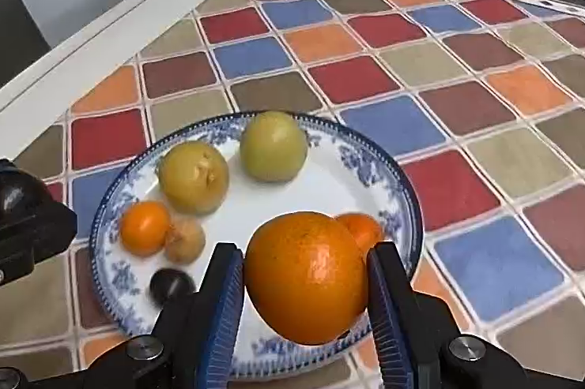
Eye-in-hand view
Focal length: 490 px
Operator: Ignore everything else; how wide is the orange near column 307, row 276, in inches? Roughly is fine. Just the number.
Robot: 1
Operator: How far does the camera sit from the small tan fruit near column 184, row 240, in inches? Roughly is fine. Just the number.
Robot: 11
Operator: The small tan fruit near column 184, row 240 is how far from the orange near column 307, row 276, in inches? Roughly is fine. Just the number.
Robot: 8
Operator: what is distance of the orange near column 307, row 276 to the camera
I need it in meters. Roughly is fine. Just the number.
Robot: 0.10
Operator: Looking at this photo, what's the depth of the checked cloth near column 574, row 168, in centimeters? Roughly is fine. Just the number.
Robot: 35
